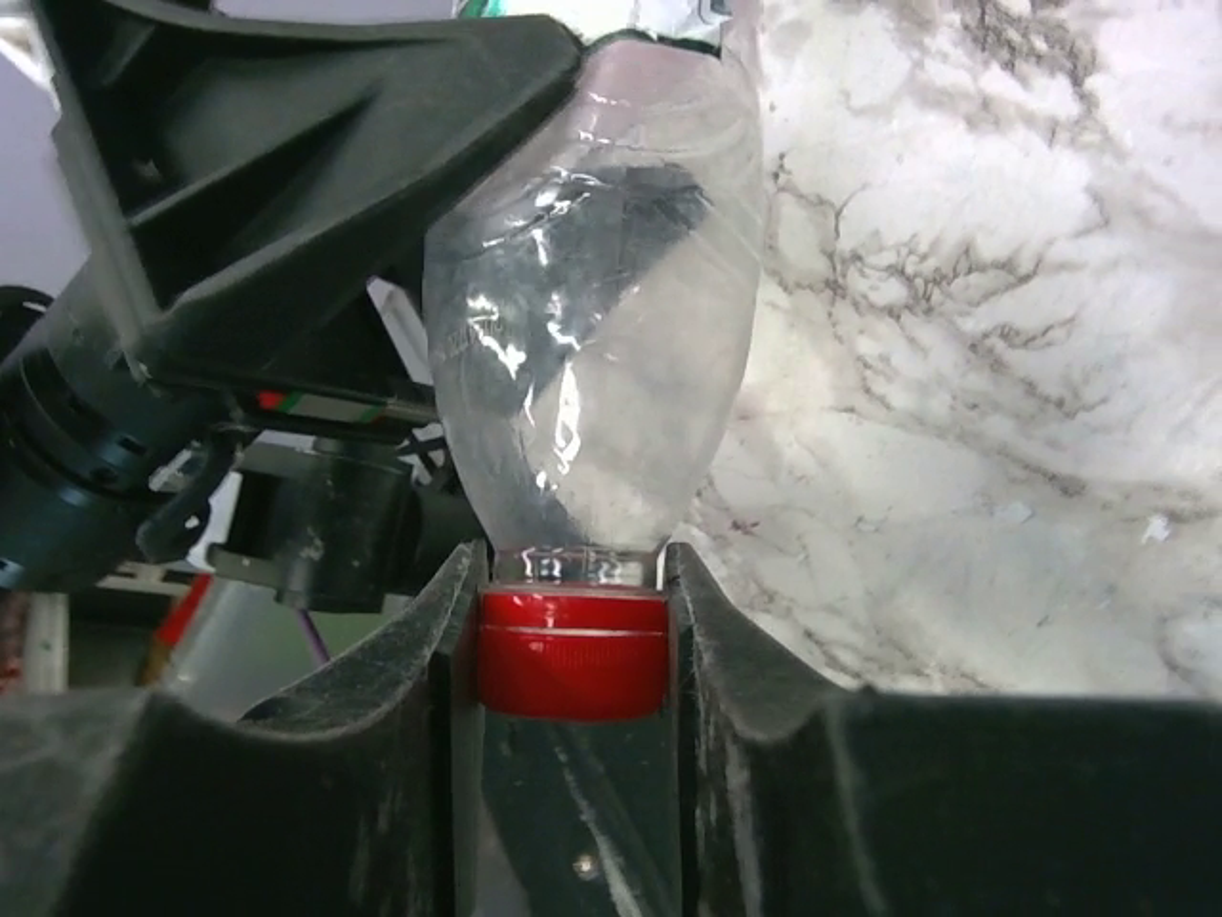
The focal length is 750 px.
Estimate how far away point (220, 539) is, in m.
0.348
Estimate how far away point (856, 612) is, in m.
0.290
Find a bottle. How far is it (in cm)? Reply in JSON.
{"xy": [592, 277], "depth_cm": 11.5}
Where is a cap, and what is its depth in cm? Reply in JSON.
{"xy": [566, 654], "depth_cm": 10.5}
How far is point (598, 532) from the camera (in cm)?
11.7
